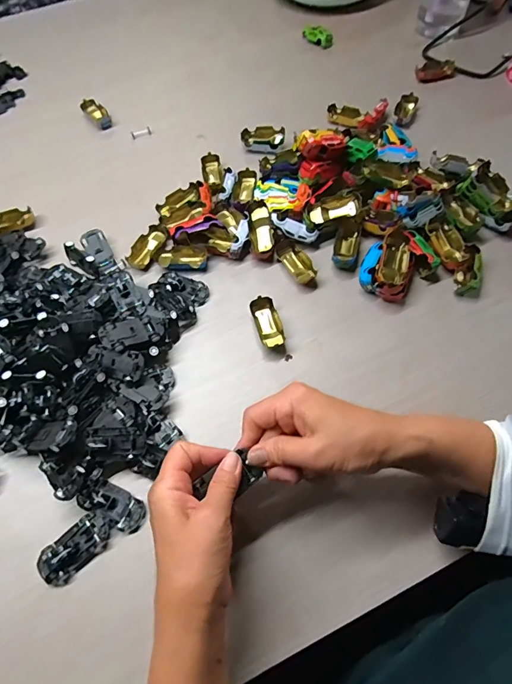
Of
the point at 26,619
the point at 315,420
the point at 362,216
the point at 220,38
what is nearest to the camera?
the point at 315,420

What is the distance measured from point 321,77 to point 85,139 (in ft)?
1.317

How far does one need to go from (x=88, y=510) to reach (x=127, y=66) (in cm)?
76.8

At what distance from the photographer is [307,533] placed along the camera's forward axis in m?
0.350

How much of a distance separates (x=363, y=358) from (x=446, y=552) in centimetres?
18.8

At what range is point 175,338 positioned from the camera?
0.443 metres

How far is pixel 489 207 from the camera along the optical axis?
476mm

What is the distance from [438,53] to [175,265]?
594mm

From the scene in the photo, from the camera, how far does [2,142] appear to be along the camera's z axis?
62.0 cm

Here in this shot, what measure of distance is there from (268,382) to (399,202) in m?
0.269

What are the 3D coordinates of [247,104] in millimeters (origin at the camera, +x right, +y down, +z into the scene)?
(-13, -385, 635)

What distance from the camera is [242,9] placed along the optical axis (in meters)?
0.797

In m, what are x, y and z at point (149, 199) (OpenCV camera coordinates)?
(-0.150, -0.201, 0.552)

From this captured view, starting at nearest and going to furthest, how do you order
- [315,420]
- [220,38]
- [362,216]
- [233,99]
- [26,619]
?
[315,420] → [26,619] → [362,216] → [233,99] → [220,38]

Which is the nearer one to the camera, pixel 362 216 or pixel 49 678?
pixel 49 678

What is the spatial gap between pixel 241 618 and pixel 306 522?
0.301 ft

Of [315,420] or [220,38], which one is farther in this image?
[220,38]

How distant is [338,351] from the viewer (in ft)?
1.391

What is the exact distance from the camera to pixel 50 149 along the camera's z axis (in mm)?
608

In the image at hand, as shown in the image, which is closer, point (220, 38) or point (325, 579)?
point (325, 579)

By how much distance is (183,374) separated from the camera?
0.424m

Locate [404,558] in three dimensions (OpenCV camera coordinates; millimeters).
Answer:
(125, 182, 328)

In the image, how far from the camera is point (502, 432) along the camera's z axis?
0.298 meters
